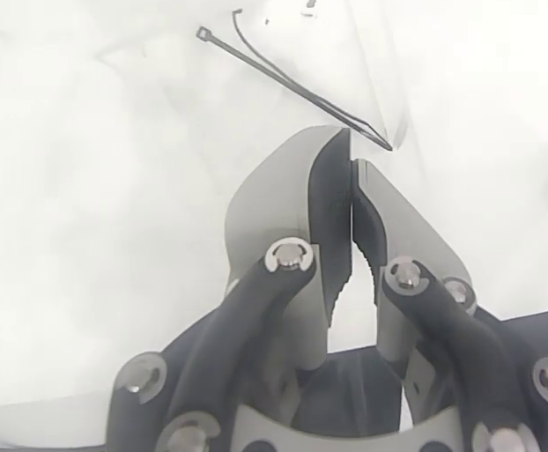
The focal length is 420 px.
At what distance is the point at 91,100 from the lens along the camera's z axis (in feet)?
0.584

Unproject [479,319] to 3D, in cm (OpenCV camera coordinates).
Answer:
(4.3, 2.0, 8.5)

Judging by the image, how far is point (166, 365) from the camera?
84 mm

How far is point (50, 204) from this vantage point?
0.202 metres

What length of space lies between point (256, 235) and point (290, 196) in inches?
0.53

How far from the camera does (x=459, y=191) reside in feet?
0.714

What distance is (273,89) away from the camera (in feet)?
0.590

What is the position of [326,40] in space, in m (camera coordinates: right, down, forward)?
(0.021, -0.078, 0.170)

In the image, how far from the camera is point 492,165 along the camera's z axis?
0.688 ft

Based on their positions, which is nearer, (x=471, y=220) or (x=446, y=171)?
(x=446, y=171)

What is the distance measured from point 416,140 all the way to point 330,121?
4.5 cm

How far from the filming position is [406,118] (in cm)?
19.1

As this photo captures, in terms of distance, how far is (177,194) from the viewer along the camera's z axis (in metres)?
0.204

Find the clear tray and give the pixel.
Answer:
[373,55]

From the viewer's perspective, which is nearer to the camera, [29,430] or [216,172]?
[216,172]

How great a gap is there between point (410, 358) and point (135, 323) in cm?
18.5

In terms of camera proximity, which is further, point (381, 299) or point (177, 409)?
point (381, 299)

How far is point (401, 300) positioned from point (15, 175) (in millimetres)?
175
